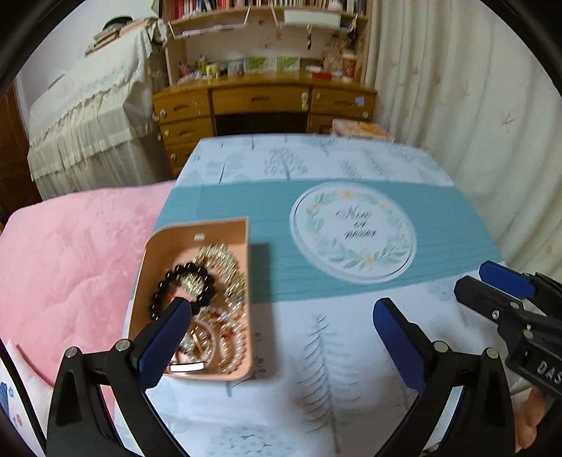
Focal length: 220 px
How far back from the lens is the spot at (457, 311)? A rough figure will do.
8 inches
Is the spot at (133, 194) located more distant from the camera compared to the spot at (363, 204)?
yes
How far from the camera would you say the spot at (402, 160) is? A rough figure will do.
18 inches
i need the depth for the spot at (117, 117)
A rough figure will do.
31 inches
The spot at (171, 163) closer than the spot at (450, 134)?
no
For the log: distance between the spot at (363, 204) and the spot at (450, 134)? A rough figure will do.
20 inches
